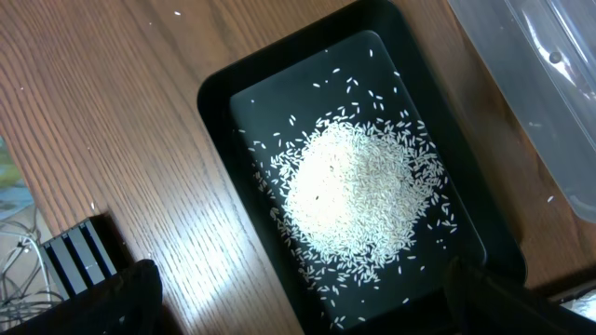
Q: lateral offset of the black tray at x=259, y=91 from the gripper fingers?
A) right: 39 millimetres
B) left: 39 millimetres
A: B
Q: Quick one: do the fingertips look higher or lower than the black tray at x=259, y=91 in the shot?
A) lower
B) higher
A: A
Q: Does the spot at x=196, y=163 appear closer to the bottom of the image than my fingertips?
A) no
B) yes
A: A
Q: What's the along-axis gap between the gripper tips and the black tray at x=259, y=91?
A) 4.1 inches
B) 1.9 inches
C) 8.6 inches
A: C
